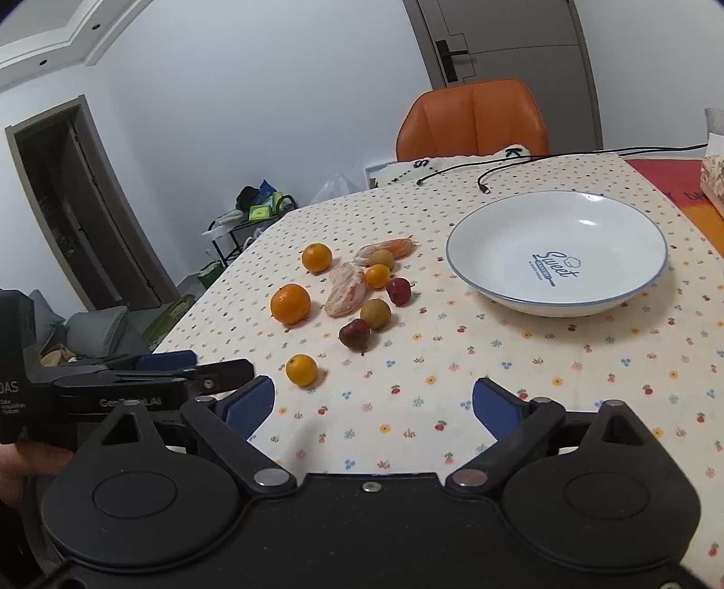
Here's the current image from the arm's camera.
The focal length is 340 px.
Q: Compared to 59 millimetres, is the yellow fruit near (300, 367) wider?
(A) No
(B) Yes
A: A
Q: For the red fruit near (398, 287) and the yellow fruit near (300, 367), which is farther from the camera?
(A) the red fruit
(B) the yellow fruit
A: A
